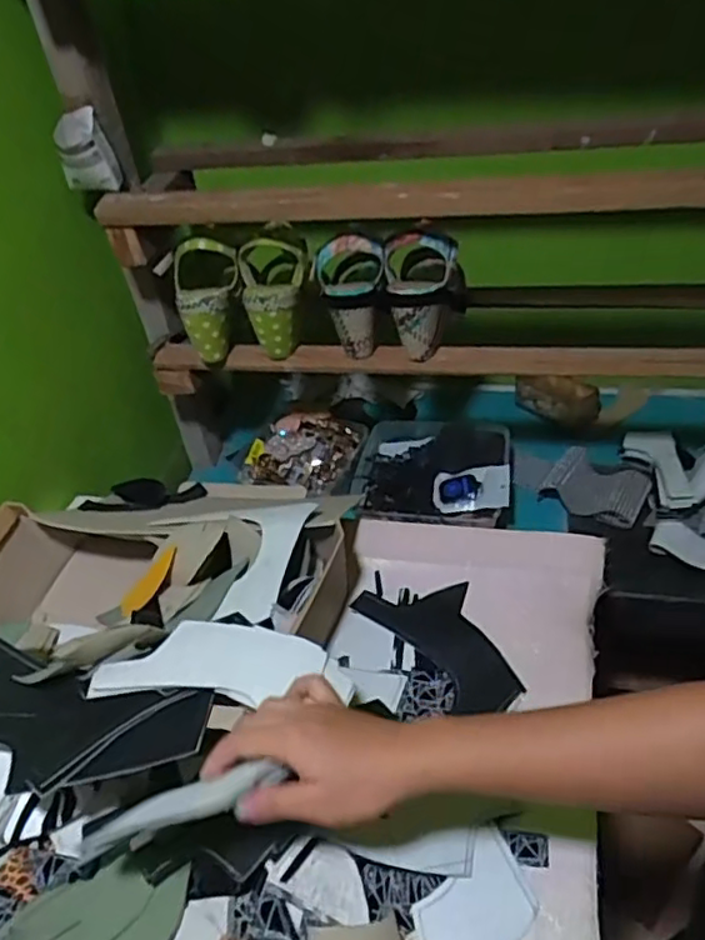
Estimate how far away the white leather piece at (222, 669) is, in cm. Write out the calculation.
Opposite edges: (110, 662), (321, 673)
Real size ~ 16.1 cm
Apparent size = sqrt((321 - 110)**2 + (673 - 662)**2) = 211 px
Focal length ~ 710 px
Distance = focal length * real size / apparent size = 710 * 16.1 / 211 = 54.2 cm
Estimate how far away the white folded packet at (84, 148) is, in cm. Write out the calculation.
Opposite edges: (74, 109), (102, 192)
Real size ~ 9.6 cm
Apparent size = sqrt((102 - 74)**2 + (192 - 109)**2) = 88 px
Distance = focal length * real size / apparent size = 710 * 9.6 / 88 = 77.5 cm
